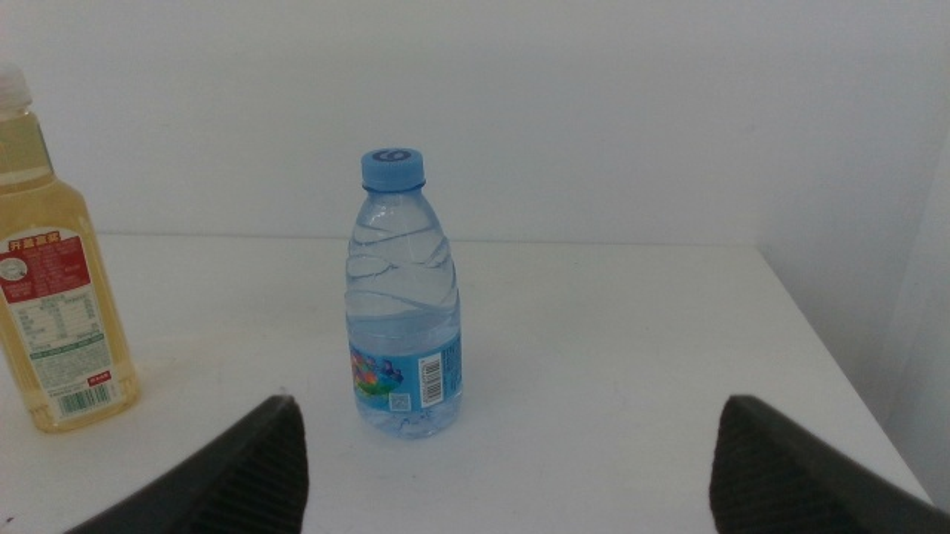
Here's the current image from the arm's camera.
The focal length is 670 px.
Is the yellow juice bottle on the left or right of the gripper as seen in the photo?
left
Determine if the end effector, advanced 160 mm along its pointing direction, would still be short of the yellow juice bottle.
yes
